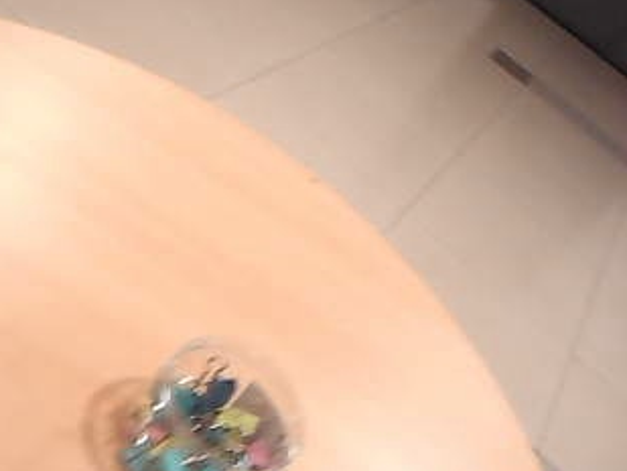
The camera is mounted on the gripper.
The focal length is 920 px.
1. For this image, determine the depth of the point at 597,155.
About 366.0 cm.
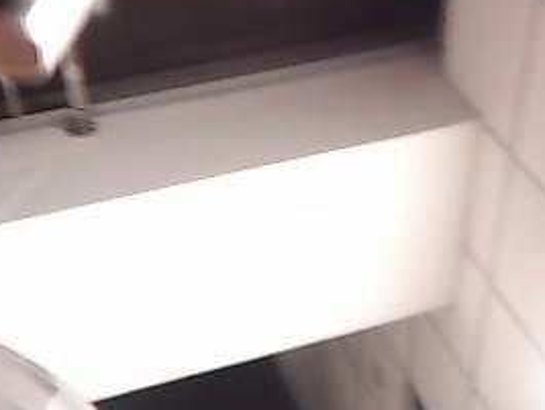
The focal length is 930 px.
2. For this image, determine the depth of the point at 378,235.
About 340.1 cm.
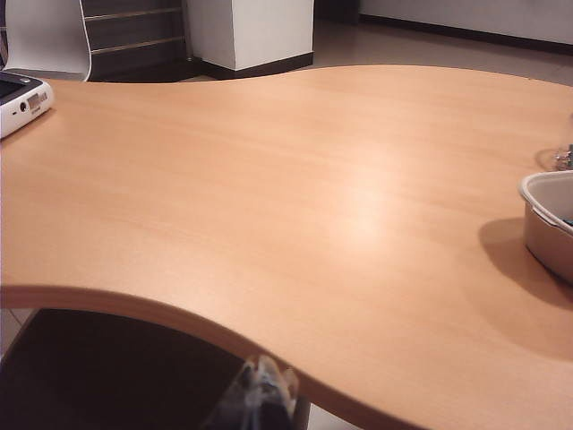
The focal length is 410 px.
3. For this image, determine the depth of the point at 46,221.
About 36.1 cm.
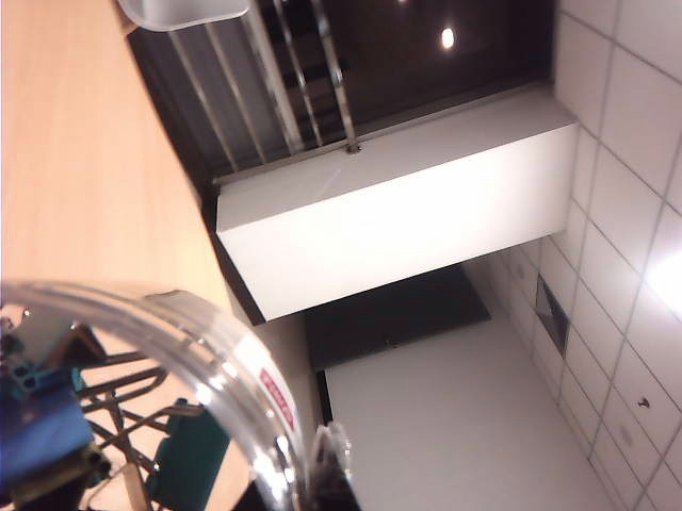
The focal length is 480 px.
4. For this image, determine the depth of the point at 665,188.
About 233.2 cm.
